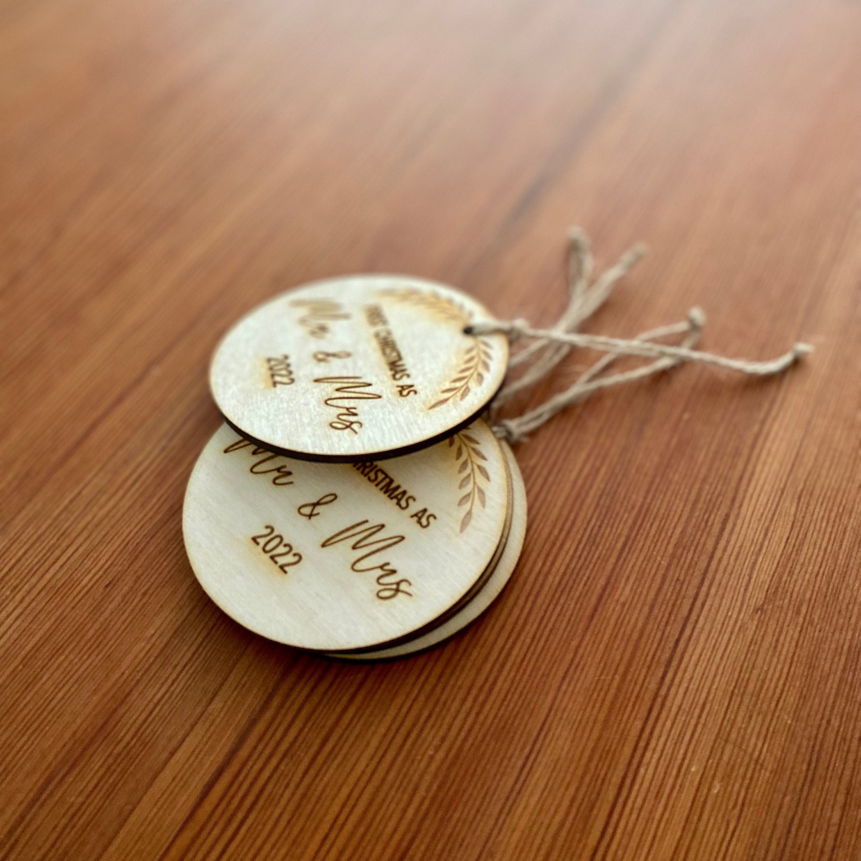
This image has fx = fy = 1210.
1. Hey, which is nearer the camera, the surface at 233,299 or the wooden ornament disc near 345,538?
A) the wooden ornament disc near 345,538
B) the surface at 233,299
A) the wooden ornament disc near 345,538
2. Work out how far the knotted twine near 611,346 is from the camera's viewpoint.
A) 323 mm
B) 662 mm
A) 323 mm
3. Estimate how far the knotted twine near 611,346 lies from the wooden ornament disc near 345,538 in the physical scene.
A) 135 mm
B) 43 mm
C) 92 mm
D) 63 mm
C) 92 mm
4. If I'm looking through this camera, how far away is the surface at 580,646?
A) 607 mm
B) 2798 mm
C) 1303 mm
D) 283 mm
D) 283 mm
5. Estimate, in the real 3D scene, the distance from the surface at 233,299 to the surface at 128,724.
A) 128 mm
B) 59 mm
A) 128 mm
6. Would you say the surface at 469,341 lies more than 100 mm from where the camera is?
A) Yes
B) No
A) Yes
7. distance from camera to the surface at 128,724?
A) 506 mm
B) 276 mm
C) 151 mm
B) 276 mm
